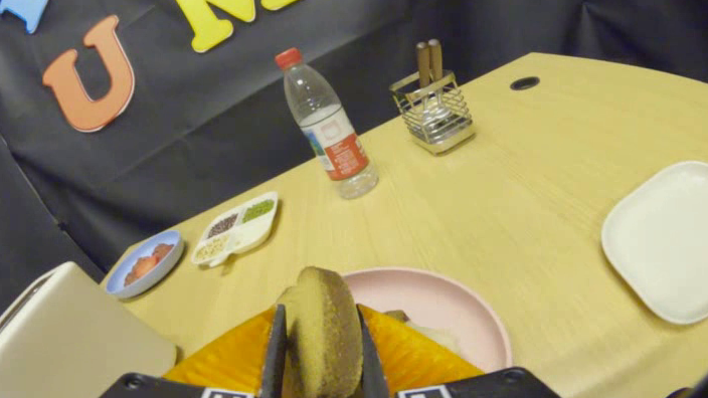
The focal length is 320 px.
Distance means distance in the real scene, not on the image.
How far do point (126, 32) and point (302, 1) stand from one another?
482mm

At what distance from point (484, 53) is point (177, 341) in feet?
3.087

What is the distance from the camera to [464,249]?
11.00 inches

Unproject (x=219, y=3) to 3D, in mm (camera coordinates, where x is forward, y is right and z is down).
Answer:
(591, -317, -534)

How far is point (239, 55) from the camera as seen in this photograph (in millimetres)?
661

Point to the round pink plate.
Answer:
(467, 314)

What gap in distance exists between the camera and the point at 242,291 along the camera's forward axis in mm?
370

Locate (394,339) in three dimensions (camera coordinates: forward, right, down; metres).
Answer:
(0.113, 0.016, 0.062)

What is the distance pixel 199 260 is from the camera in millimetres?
452

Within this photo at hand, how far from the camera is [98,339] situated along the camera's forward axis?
0.180 m

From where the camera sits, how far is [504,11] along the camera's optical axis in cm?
65.5

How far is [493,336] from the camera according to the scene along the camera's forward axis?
6.29 inches

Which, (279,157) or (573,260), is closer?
(573,260)

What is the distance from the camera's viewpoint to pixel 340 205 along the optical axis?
0.454 metres

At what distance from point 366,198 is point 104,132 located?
2.475ft

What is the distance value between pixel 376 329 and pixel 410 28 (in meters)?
0.778

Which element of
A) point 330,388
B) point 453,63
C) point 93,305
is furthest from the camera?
point 453,63

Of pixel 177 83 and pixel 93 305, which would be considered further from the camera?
pixel 177 83
